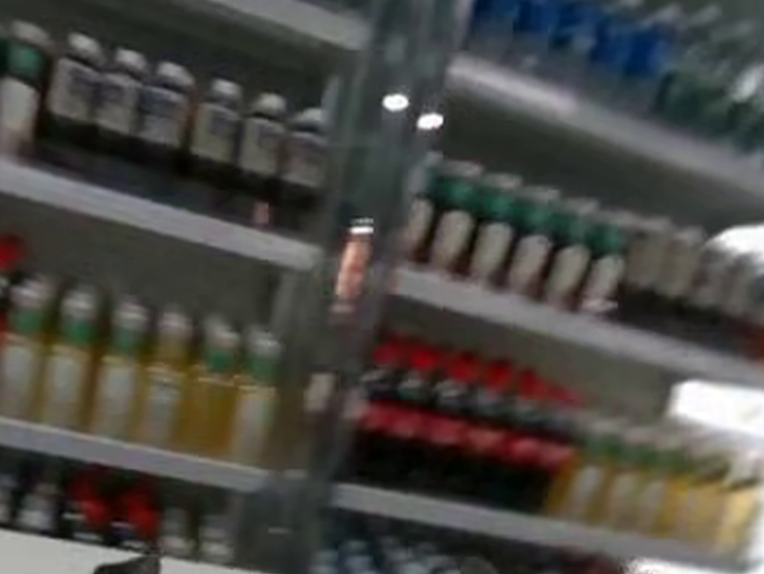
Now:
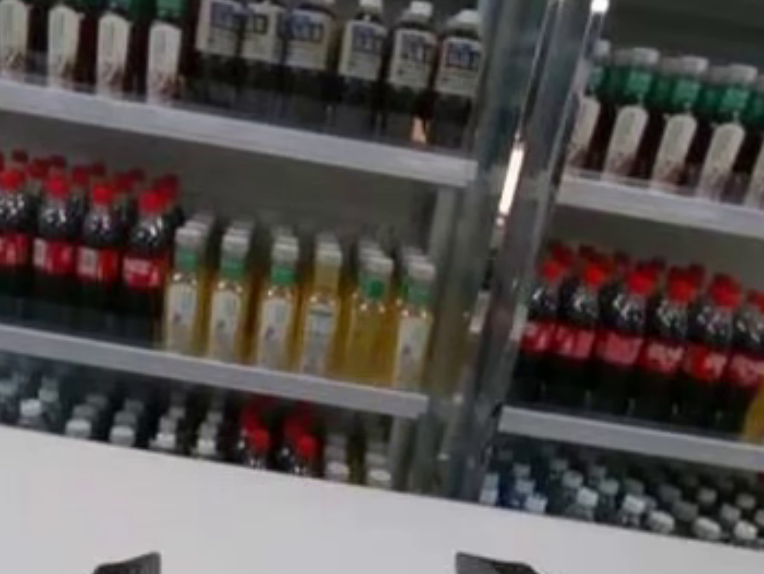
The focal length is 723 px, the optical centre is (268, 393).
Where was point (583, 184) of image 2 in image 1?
[412, 277]
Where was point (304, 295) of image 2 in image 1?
[148, 365]
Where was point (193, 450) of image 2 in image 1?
[16, 522]
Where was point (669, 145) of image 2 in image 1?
[485, 249]
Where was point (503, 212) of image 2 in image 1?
[339, 297]
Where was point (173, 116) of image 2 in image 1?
[20, 174]
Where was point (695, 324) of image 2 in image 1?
[507, 410]
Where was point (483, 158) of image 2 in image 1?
[326, 245]
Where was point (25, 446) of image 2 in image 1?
out of view
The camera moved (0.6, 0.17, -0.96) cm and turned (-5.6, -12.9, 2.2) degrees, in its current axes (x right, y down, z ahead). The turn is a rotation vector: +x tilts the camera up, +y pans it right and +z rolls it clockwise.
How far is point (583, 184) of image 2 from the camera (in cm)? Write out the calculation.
In image 1: (412, 277)
Lens distortion: small
Without the rotation = (412, 277) rotated by (5.6, 12.9, -2.2) degrees = (591, 182)
Parallax in x = 591 - 583 = 8 px, too small to triangulate
Depth by eye ≈ 103.4 cm
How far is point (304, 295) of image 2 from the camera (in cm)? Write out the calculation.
In image 1: (148, 365)
Lens distortion: small
Without the rotation = (148, 365) rotated by (5.6, 12.9, -2.2) degrees = (309, 296)
Parallax in x = 309 - 304 = 5 px, too small to triangulate
Depth by eye ≈ 112.8 cm
